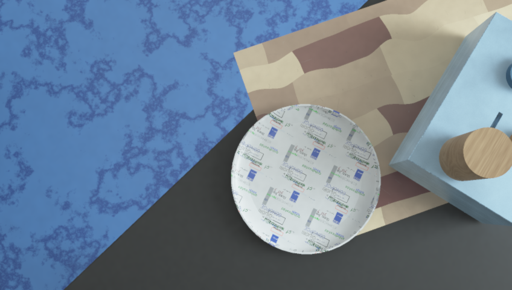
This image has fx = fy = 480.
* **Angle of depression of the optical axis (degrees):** 83 deg
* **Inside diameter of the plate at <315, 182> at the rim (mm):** 168 mm
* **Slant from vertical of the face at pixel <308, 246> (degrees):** 61 deg
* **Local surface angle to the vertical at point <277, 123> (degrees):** 72 deg
